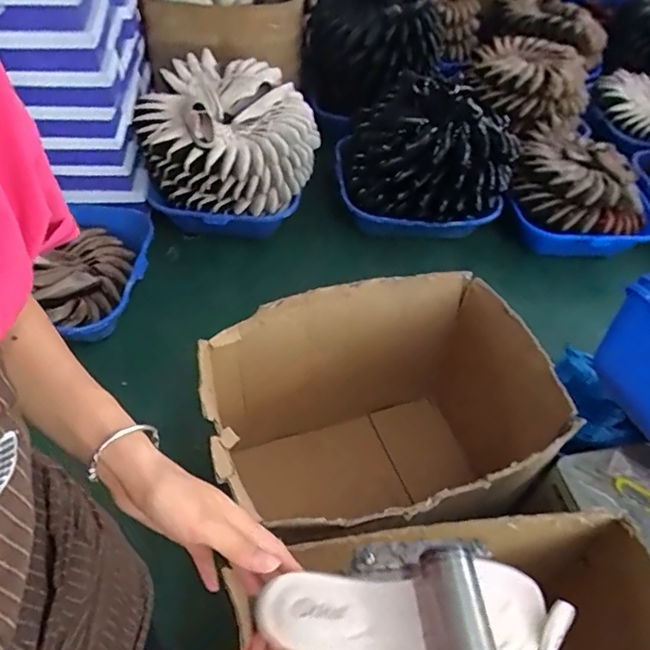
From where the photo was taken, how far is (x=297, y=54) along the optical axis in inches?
94.99

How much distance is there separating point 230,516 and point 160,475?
56mm

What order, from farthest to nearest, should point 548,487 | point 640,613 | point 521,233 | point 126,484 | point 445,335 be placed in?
point 521,233 → point 445,335 → point 548,487 → point 640,613 → point 126,484

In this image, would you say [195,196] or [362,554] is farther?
[195,196]

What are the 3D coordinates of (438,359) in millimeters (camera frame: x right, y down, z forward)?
(308, 94, 1503)

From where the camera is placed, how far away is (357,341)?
1.40 meters

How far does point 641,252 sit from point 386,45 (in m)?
1.34

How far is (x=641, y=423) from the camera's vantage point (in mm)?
1244

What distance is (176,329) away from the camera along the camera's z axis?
1.97m

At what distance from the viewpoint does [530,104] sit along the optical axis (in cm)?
256.9

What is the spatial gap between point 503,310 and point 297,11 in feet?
6.23

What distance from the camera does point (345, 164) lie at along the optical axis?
2.15 m

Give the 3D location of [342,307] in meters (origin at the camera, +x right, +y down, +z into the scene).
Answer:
(0.040, -0.040, 1.271)

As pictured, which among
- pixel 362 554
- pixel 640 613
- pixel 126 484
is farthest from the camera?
pixel 640 613

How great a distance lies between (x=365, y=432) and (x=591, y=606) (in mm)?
727

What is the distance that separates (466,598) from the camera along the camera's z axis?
0.37 metres

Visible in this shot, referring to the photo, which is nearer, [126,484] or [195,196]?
[126,484]

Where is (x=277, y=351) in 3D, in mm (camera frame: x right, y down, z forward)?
(-114, 63, 1325)

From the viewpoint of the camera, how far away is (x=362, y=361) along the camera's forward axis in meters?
1.47

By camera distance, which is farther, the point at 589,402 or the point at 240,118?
the point at 240,118

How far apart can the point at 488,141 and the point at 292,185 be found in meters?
0.70

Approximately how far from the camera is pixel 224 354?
121.5 cm

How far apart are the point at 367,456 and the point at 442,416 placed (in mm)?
259
